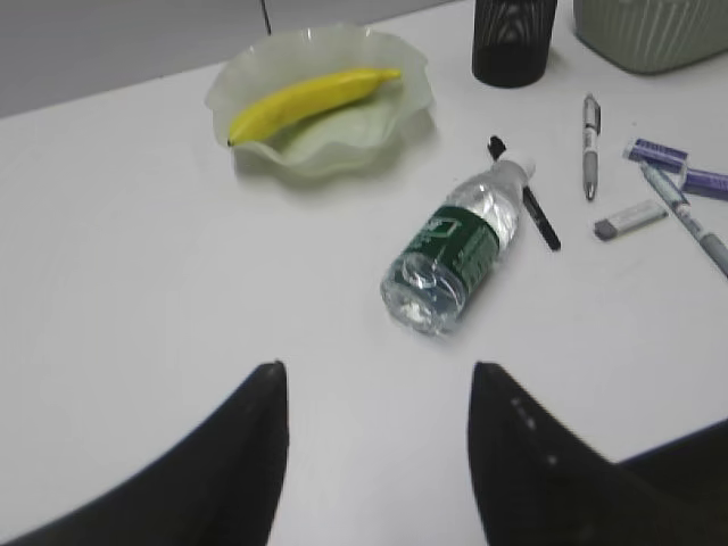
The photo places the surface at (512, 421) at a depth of 9.1 centimeters.
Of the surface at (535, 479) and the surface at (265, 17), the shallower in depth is the surface at (535, 479).
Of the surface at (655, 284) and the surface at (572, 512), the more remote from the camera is the surface at (655, 284).
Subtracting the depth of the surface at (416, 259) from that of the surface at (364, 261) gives 7.7 centimeters.
